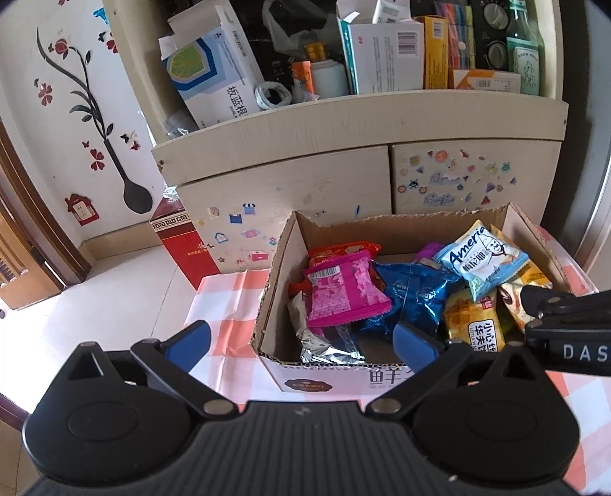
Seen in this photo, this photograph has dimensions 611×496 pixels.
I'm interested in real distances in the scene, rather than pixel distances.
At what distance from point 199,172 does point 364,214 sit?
0.21 meters

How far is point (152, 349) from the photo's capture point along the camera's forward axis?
86 mm

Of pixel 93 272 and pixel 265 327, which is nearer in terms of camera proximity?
pixel 265 327

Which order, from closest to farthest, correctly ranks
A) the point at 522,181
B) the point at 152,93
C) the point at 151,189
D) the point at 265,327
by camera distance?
the point at 265,327 → the point at 152,93 → the point at 522,181 → the point at 151,189

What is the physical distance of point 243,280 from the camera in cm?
40.3

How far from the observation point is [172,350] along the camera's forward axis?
0.10m

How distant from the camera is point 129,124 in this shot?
0.71m

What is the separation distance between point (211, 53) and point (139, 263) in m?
0.96

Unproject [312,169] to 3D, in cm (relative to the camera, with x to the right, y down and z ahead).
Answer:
(1.2, -9.6, 31.0)

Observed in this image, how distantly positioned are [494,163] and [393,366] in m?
0.28

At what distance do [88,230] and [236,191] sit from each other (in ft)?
3.59

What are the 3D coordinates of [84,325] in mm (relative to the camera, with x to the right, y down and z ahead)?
(-813, 260, 812)

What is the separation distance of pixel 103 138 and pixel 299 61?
815 millimetres

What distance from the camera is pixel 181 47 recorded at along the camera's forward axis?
9.06 inches

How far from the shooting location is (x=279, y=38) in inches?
10.87

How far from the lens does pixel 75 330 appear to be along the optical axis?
0.80 m

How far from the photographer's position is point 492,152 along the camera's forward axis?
27.4 centimetres

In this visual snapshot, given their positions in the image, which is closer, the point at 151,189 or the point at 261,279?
the point at 261,279

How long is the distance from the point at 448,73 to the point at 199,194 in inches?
13.29

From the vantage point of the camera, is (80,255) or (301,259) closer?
(301,259)

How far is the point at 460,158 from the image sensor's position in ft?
0.93

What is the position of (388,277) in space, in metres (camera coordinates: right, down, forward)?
(0.077, 0.020, 0.246)

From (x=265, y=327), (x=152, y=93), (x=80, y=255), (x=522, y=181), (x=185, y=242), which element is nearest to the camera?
(x=265, y=327)
